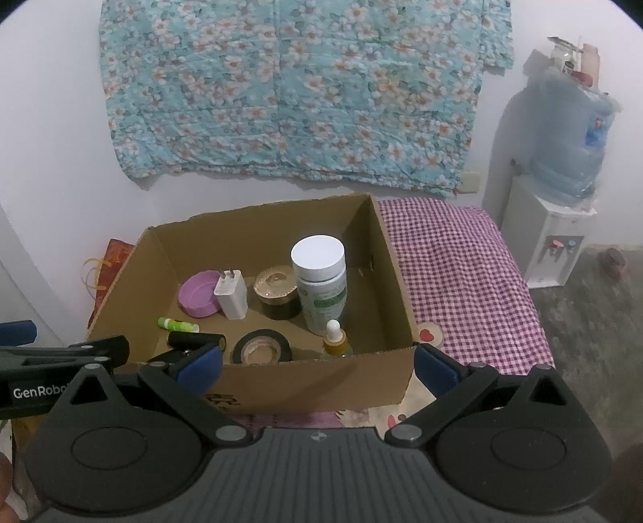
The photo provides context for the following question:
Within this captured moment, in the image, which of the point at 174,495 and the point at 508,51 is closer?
the point at 174,495

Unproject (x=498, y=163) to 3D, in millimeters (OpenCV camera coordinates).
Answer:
(638, -383, 868)

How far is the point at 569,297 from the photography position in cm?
87.9

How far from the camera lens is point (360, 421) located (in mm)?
256

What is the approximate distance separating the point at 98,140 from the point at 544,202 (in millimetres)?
1471

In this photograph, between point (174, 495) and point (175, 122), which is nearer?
point (174, 495)

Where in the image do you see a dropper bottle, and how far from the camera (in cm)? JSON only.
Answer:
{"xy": [336, 342], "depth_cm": 23.2}

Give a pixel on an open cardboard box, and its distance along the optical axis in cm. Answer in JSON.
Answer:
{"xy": [313, 386], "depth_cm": 21.8}

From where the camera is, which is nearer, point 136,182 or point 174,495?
point 174,495

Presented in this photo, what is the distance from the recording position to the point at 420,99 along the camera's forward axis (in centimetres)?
74.8

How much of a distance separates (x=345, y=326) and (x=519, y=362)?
8.30 inches

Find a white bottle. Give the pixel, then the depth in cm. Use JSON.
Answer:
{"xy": [323, 284], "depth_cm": 27.1}

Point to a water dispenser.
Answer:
(555,197)

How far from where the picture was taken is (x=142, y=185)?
3.265 feet

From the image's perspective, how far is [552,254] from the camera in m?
0.81

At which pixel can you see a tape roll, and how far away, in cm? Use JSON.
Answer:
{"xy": [263, 346], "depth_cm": 32.1}

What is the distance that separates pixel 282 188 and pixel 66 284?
78.5 centimetres

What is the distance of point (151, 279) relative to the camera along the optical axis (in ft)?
1.16

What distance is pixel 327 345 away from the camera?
0.23 m

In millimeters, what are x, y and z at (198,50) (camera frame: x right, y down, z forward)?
(-355, -660, 655)

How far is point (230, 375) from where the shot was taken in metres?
0.20

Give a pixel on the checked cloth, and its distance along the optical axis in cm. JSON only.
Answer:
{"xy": [461, 281], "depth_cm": 36.6}

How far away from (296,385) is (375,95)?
0.83 meters
